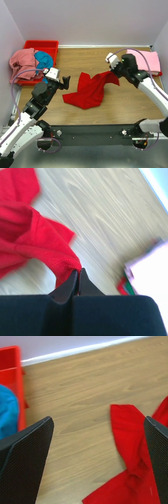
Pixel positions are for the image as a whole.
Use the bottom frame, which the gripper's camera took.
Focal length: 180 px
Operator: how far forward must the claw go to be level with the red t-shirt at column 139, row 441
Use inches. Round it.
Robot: 5 in
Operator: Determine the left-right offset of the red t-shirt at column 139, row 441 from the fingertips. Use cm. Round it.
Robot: right: 9 cm
